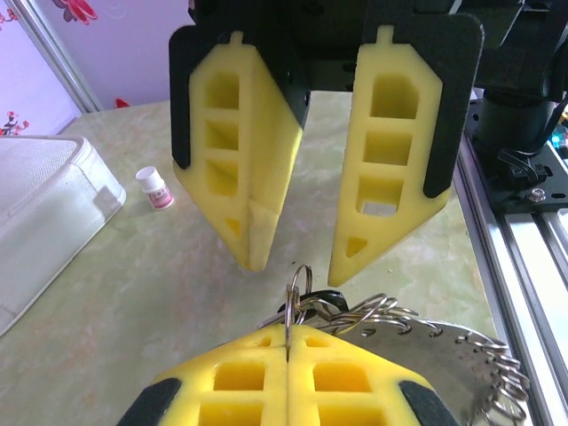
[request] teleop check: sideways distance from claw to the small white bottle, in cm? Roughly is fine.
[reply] left by 17
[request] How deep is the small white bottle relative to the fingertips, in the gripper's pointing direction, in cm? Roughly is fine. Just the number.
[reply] 31
